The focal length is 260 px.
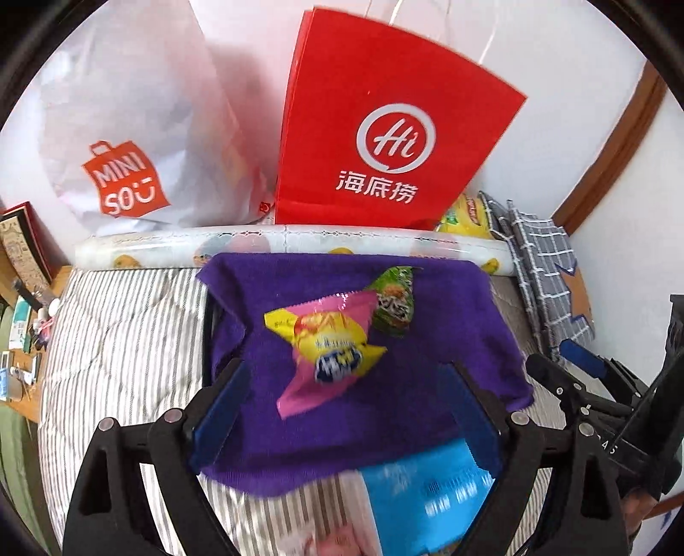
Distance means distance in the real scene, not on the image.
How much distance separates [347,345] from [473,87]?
0.871 ft

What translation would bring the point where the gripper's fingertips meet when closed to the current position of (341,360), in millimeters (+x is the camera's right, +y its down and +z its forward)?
(-4, 17, 58)

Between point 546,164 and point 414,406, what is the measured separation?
1.793ft

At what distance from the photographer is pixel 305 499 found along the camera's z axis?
0.543 ft

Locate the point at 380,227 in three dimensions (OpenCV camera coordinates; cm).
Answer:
(3.9, -7.5, 30.7)

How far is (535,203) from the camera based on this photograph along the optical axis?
19.35 inches

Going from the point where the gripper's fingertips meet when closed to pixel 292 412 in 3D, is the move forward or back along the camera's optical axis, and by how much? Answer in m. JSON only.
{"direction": "forward", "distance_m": 0.060}

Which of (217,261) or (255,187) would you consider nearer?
(217,261)

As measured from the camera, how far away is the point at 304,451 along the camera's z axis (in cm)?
18.7

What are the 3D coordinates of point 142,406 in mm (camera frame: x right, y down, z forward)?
(-187, 105, 166)

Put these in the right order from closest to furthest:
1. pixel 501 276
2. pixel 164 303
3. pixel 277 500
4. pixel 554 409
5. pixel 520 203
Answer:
1. pixel 277 500
2. pixel 164 303
3. pixel 554 409
4. pixel 501 276
5. pixel 520 203

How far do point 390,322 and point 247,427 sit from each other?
0.17m

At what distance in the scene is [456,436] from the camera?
0.19 m

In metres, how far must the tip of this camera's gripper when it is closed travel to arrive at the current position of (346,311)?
0.08

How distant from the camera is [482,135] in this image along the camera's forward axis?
0.22m

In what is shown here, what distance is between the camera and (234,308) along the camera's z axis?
22.8cm

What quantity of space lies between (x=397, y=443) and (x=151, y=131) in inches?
13.24

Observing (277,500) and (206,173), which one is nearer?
(277,500)

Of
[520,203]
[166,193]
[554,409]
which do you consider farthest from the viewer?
[520,203]

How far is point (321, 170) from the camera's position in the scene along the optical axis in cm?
26.0

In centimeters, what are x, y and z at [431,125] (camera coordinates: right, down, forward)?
(8.5, -16.8, 21.9)

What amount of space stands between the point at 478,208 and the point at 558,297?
228 mm

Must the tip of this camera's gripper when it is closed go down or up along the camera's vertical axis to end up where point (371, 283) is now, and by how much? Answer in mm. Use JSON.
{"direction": "up", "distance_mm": 42}

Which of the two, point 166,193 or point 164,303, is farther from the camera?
point 164,303

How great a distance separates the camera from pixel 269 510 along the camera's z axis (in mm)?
151

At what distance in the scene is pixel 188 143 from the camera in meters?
0.17

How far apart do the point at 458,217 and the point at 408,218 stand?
11.6 centimetres
